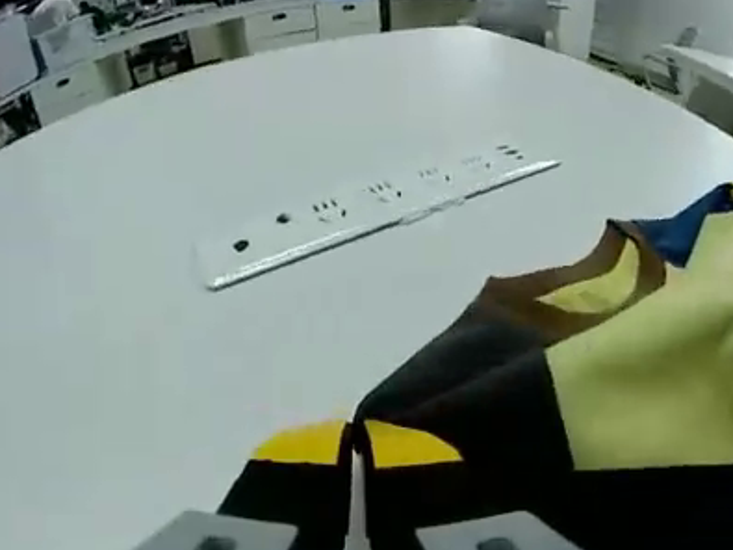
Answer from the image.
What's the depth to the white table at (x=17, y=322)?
Roughly 7.5 in

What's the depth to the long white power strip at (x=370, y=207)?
Roughly 10.2 in

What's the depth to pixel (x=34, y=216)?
Roughly 11.3 in

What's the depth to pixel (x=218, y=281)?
Roughly 8.4 in

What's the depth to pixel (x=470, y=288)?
Roughly 8.0 in

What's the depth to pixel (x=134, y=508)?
Roughly 4.7 in

